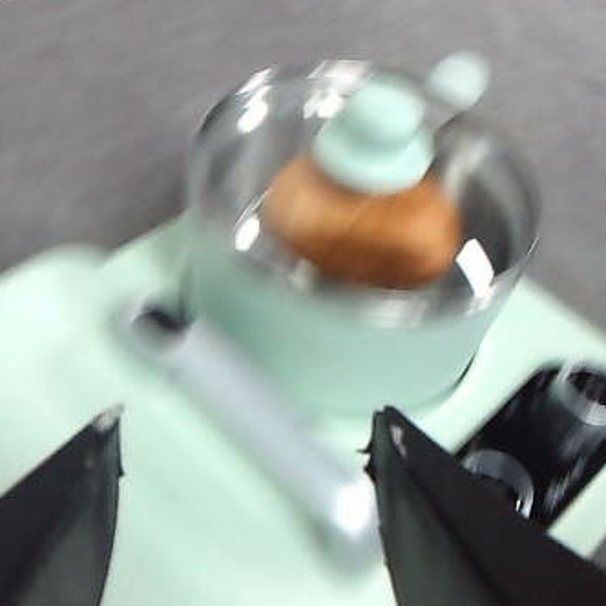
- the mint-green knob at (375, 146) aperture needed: 4.7 cm.
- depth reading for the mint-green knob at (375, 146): 34.2 cm.
